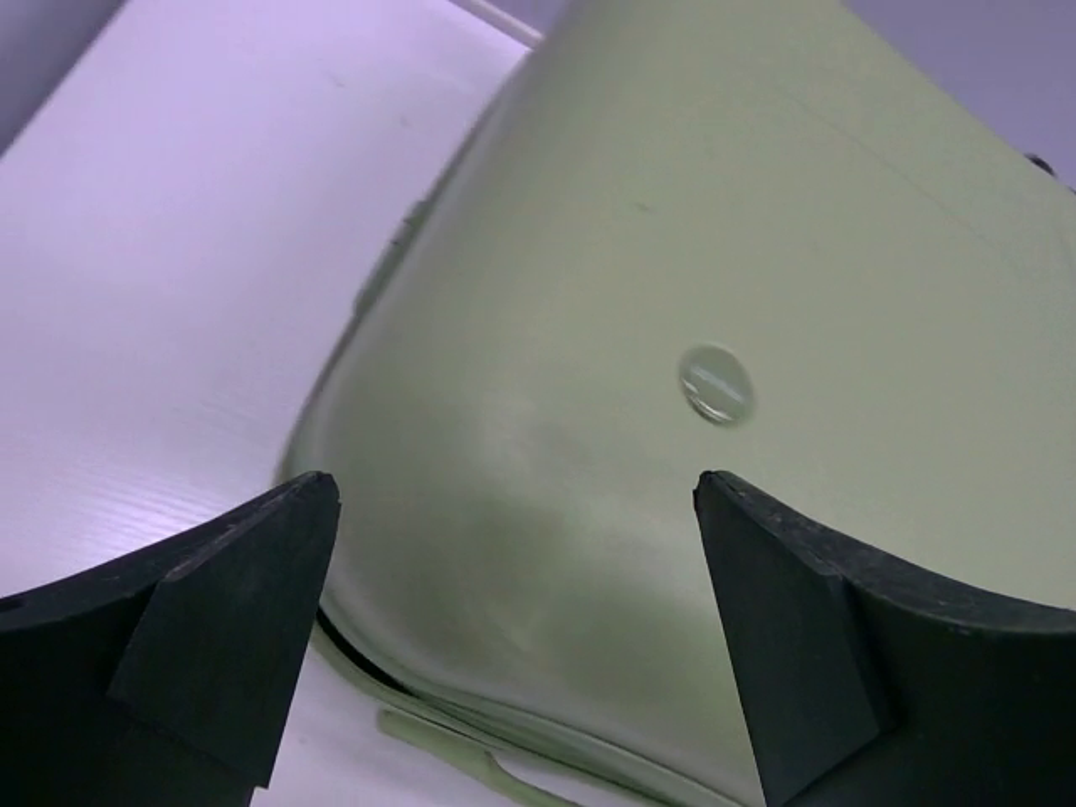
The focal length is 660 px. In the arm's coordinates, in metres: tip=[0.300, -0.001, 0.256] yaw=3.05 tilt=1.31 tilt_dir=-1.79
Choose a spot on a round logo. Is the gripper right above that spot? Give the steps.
Round logo: pixel (717, 384)
Spot straight below the gripper: (451, 531)
Offset right in the image ≈ 0.089 m
Offset up in the image ≈ 0.055 m
Image right, in the arm's axes = (cos(yaw), sin(yaw)) = (cos(3.05), sin(3.05)) = (-0.996, 0.091)
Image up, in the arm's axes = (-sin(yaw), cos(yaw)) = (-0.091, -0.996)
Move = offset right * image right + offset up * image up = 0.089 * (-0.996, 0.091) + 0.055 * (-0.091, -0.996) = (-0.094, -0.047) m
New position = tip + move = (0.300, -0.001) + (-0.094, -0.047) = (0.206, -0.048) m
Length of the move = sqrt((-0.094)^2 + (-0.047)^2) = 0.105 m
Lined up (within 0.02 m)? 0.105 >= 0.02, so no
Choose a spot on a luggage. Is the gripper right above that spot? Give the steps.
Luggage: pixel (673, 202)
Spot straight below the gripper: (451, 531)
Offset right in the image ≈ 0.075 m
Offset up in the image ≈ 0.127 m
Image right, in the arm's axes = (cos(yaw), sin(yaw)) = (cos(3.05), sin(3.05)) = (-0.996, 0.091)
Image up, in the arm's axes = (-sin(yaw), cos(yaw)) = (-0.091, -0.996)
Move = offset right * image right + offset up * image up = 0.075 * (-0.996, 0.091) + 0.127 * (-0.091, -0.996) = (-0.086, -0.120) m
New position = tip + move = (0.300, -0.001) + (-0.086, -0.120) = (0.214, -0.121) m
Length of the move = sqrt((-0.086)^2 + (-0.120)^2) = 0.148 m
Lined up (within 0.02 m)? 0.148 >= 0.02, so no
